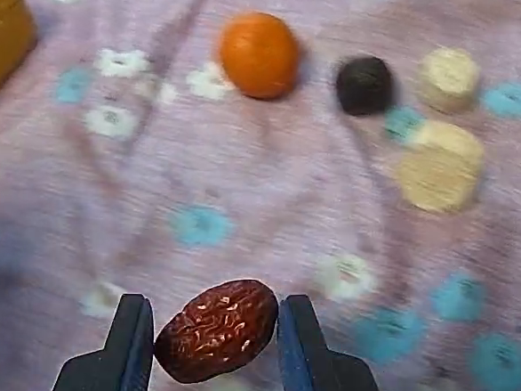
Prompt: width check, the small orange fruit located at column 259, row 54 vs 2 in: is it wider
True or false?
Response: False.

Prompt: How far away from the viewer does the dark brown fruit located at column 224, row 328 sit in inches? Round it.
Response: 5 in.

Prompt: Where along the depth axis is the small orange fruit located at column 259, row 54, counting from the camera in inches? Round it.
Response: 8 in.

